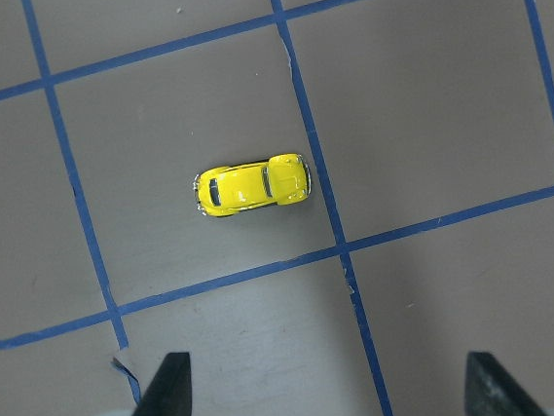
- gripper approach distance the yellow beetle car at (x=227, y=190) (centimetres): 26.9
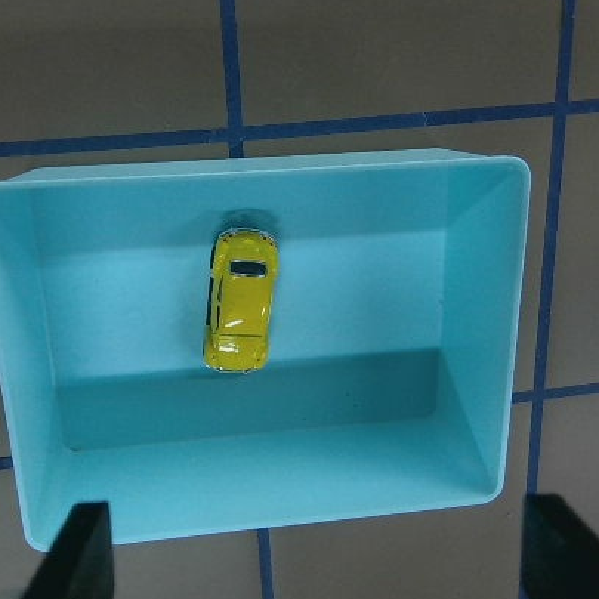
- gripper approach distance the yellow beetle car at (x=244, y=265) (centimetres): 31.7
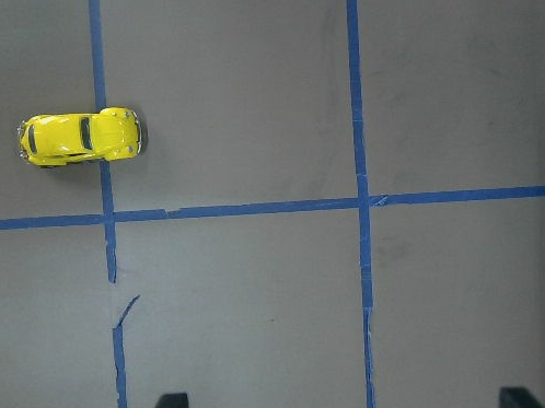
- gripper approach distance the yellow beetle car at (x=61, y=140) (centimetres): 30.2
